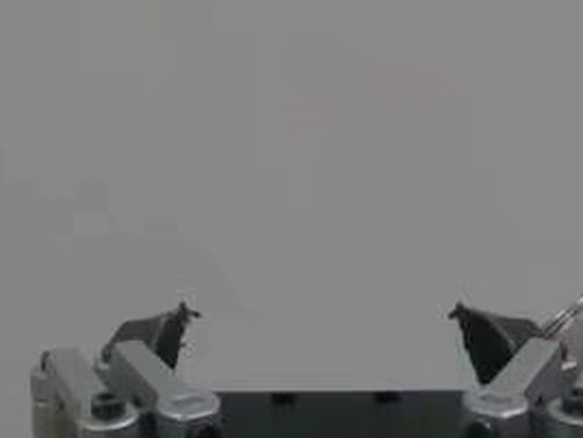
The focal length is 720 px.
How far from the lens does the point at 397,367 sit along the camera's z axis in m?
0.639

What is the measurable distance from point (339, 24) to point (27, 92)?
27.6cm

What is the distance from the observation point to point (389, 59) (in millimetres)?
611

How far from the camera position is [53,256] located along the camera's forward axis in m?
0.619

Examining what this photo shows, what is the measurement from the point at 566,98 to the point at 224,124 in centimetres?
30.0

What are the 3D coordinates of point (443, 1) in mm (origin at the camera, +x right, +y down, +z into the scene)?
(132, -190, 607)

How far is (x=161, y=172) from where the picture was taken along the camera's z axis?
61.5 centimetres

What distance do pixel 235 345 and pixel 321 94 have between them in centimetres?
23.1

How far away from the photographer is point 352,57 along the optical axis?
0.610 m

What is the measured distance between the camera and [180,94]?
60.9cm

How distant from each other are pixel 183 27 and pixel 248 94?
8.1 cm

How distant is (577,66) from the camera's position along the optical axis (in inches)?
24.26

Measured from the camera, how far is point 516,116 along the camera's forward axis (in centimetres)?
61.9

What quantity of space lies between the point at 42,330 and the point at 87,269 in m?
0.066

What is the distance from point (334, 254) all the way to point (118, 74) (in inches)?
9.59

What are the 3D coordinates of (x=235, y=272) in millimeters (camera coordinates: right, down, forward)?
(-49, 45, 626)

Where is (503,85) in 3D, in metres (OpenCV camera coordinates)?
(0.185, -0.117, 0.616)

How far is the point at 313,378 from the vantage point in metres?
0.638
